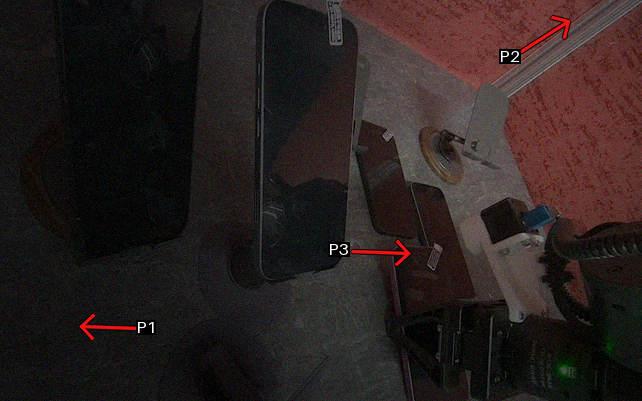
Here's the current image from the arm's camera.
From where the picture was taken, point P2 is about 80 cm away.
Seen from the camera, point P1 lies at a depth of 19 cm.
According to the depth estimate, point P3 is 41 cm from the camera.
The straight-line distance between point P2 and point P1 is 94 cm.
